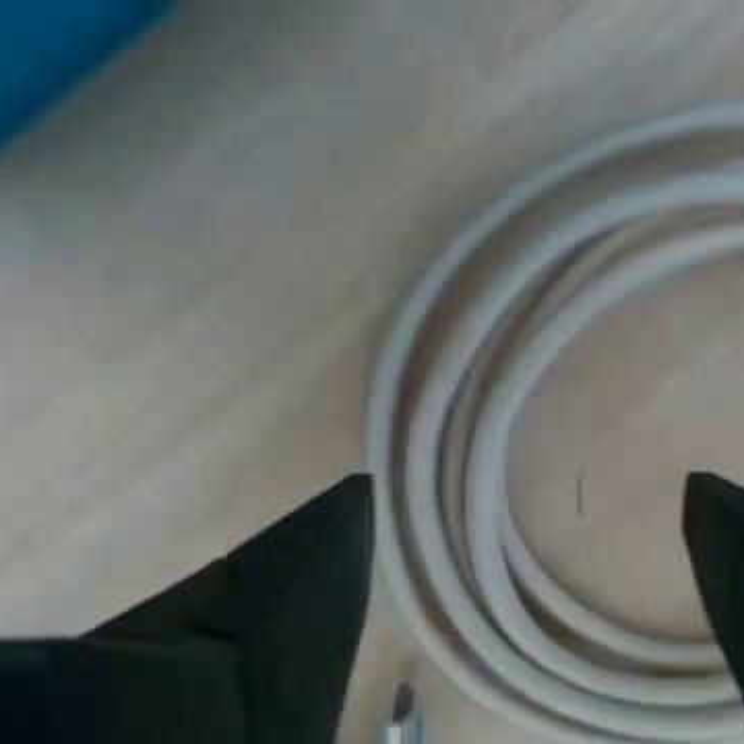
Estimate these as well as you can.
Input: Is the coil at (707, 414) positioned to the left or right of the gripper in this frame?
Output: Hmm, right.
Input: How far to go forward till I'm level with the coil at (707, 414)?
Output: Roughly 43 mm.
